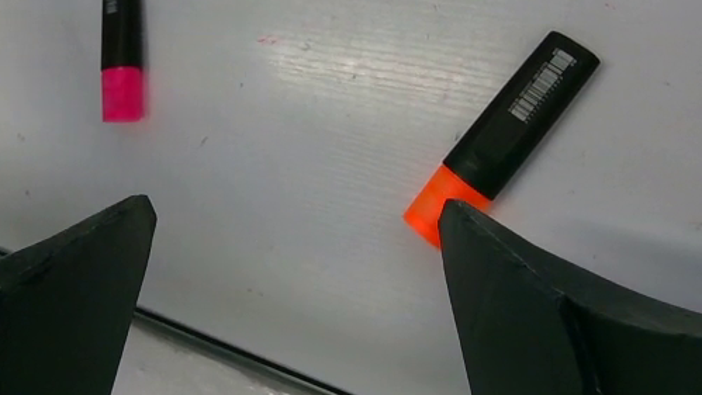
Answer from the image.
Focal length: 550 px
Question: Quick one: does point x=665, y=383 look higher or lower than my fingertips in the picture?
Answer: lower

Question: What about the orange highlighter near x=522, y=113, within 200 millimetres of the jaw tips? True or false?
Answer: true

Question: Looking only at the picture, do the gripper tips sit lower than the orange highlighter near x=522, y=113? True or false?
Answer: true

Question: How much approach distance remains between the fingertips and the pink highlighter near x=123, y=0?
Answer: about 199 millimetres

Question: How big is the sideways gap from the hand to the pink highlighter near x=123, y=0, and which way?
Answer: left: 112 millimetres

